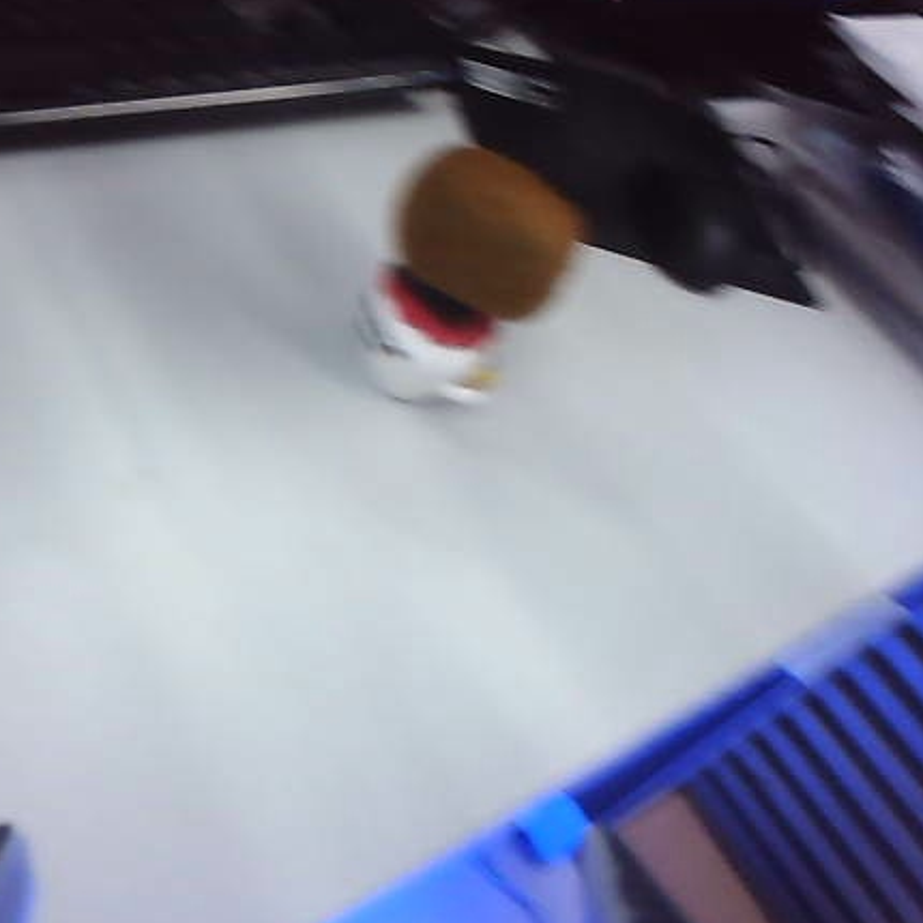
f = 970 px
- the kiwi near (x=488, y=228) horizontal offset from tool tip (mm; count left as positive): -39
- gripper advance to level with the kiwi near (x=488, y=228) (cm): 27.6
